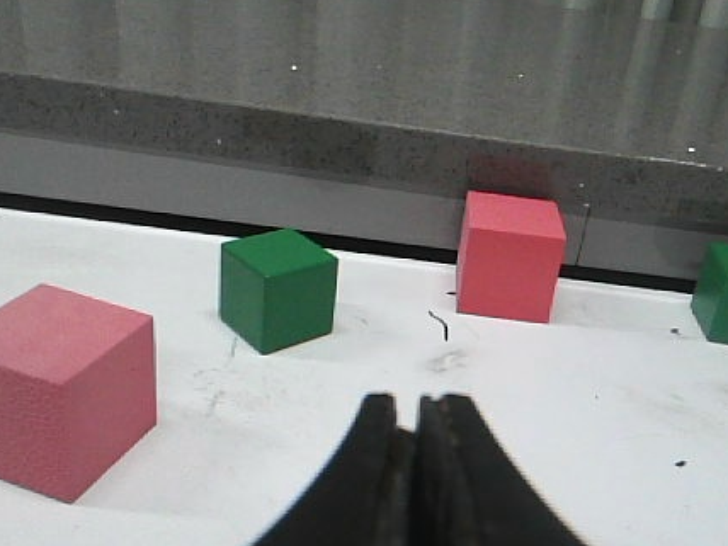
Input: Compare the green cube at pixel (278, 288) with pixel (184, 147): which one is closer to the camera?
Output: The green cube at pixel (278, 288) and pixel (184, 147) differ in depth, and the closer of them is the green cube at pixel (278, 288).
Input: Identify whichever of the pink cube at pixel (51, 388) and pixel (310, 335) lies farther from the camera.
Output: Of the pair the pink cube at pixel (51, 388) and pixel (310, 335), the one farther out is pixel (310, 335).
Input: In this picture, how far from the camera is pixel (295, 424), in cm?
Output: Relative to the camera, pixel (295, 424) sits at a depth of 41.1 centimetres.
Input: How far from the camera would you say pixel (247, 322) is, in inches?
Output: From the lens, pixel (247, 322) is about 18.3 inches away.
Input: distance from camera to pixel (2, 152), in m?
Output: Relative to the camera, pixel (2, 152) sits at a depth of 0.587 metres.
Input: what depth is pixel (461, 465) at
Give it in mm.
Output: Pixel (461, 465) lies at roughly 98 millimetres from the camera.
